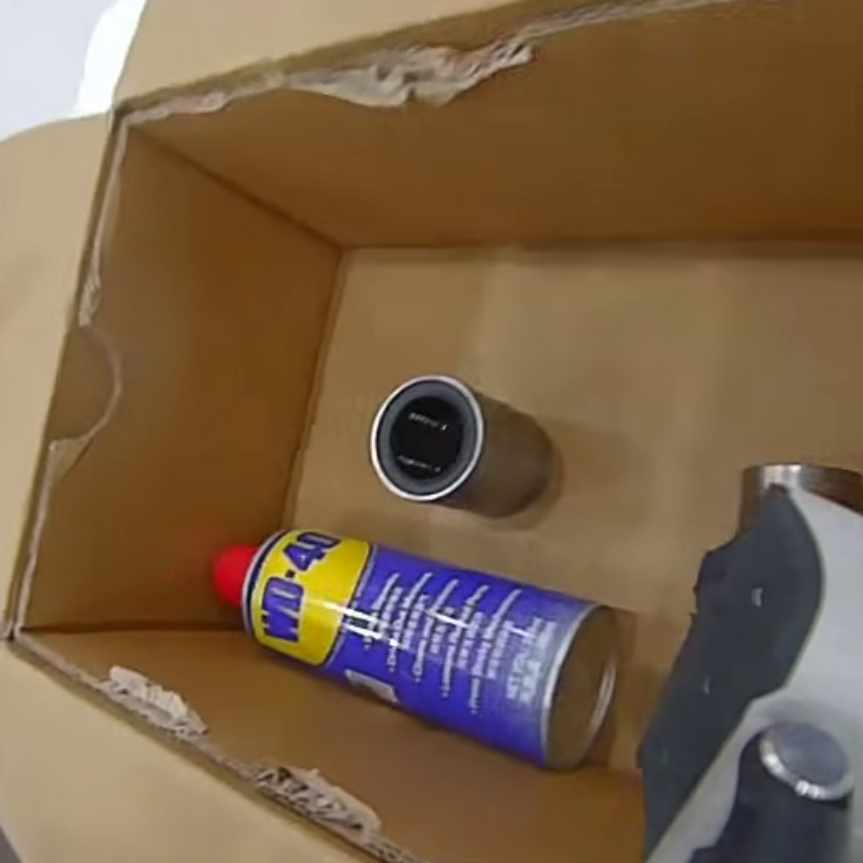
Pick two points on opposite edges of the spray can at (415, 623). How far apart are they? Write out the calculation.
True span ≈ 6.1 cm
Endpoints: (394, 708), (432, 562)
Span in pixels = √((432 - 394)² + (708 - 562)²) = 151 px
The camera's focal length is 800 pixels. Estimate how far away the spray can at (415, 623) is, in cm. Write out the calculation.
Depth = focal length × true span / span in pixels = 800 × 6.1 / 151 = 32.3 cm
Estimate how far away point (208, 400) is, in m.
0.39
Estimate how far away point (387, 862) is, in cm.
21.2
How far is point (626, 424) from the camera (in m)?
0.33
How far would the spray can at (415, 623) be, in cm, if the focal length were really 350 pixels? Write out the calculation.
Depth = focal length × true span / span in pixels = 350 × 6.1 / 151 = 14.1 cm
